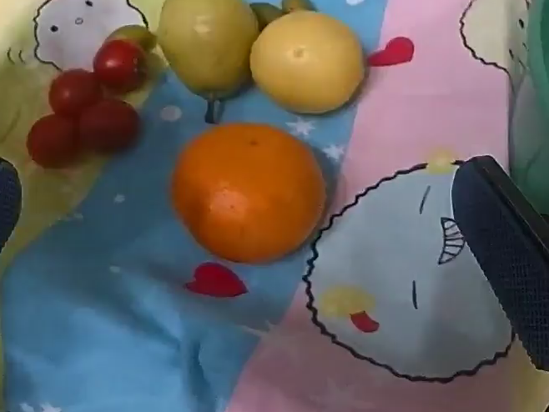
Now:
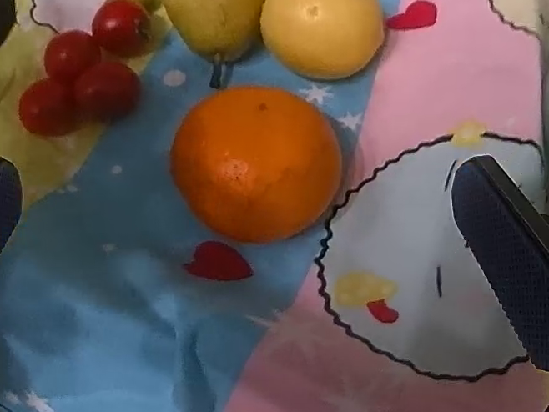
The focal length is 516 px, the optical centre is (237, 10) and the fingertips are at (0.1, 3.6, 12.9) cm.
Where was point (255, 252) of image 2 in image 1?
[249, 271]
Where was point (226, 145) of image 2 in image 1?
[220, 175]
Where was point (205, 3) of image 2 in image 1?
[199, 45]
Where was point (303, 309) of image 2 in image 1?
[292, 321]
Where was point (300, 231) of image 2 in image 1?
[289, 252]
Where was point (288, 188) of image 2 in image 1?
[277, 213]
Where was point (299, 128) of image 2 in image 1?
[287, 159]
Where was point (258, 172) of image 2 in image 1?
[250, 199]
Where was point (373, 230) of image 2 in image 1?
[355, 250]
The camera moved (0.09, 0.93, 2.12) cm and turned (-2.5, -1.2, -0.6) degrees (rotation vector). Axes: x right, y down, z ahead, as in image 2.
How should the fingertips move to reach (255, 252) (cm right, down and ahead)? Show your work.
Same point in image 1: (249, 271)
Lens distortion: too large to triangulate
Depth by eye ≈ 18.9 cm
Right of the camera ≈ 0.7 cm
Down from the camera ≈ 9.6 cm
Offset = (right, down, depth) − fingertips = (0.7, 9.6, 18.9) − (0.1, 3.6, 12.9) = (0.6, 6.0, 6.0) cm
Would closing now pinch that exact spot? no
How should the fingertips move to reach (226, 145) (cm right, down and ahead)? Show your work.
Same point in image 1: (220, 175)
Lens distortion: small
With the camera's turn undone = (220, 175) rotated by (2.5, 1.2, 0.6) degrees = (229, 150)
Parallax in y = 150 − 145 = 5 px, too small to triangulate
Depth by eye ≈ 17.9 cm
Right of the camera = (x − centre x) × depth / focal length = (226 − 237) × 17.9 / 516 = -0.4 cm
Down from the camera = (y − centre y) × depth / focal length = (145 − 10) × 17.9 / 516 = 4.7 cm
Offset = (right, down, depth) − fingertips = (-0.4, 4.7, 17.9) − (0.1, 3.6, 12.9) = (-0.5, 1.1, 5.0) cm
Would closing now pinch that exact spot? no
